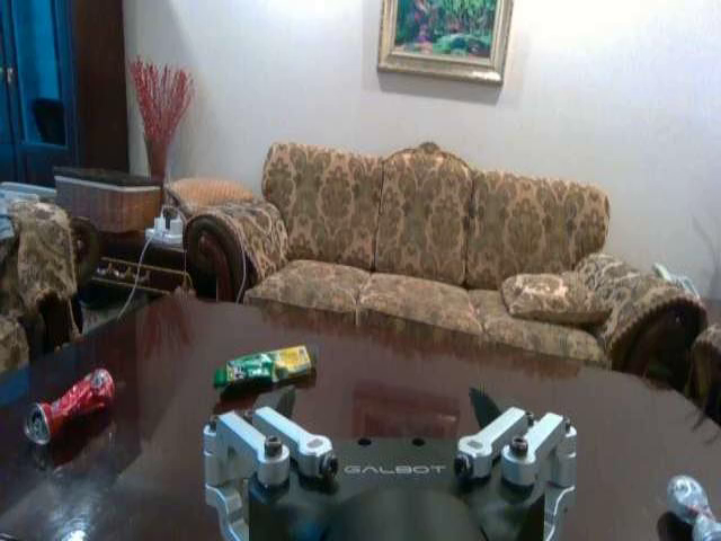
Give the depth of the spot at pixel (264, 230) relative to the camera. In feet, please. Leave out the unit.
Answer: 6.5
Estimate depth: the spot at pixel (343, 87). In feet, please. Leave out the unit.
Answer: 7.9
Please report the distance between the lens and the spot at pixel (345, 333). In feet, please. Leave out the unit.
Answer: 3.9
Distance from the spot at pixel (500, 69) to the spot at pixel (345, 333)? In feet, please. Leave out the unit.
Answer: 5.9
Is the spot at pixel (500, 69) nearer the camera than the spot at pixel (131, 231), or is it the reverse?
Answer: spot at pixel (131, 231)
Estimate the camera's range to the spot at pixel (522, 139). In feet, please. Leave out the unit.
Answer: 7.6
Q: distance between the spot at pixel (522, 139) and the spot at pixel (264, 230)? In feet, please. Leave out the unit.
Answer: 5.4
